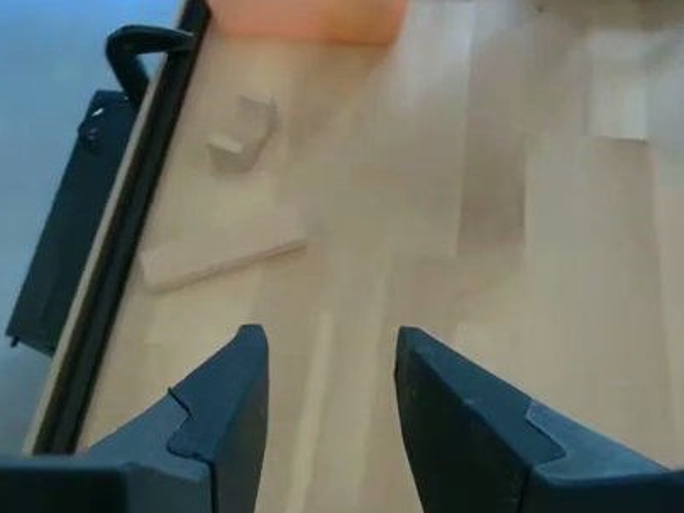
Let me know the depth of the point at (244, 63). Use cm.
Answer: 50.1 cm.
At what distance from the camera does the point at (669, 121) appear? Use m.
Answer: Close to 0.472 m.
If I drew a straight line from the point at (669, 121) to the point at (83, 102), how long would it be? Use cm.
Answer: About 163.9 cm, straight-line.
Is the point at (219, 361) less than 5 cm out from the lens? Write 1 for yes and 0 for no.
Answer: 0
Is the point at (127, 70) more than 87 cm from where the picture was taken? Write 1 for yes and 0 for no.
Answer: 0
